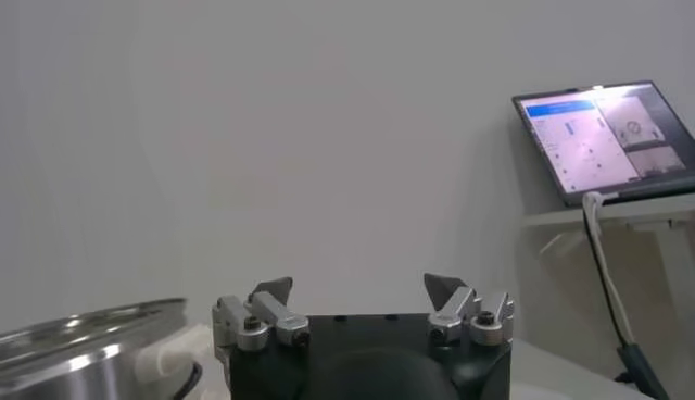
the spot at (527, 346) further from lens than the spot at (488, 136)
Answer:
No
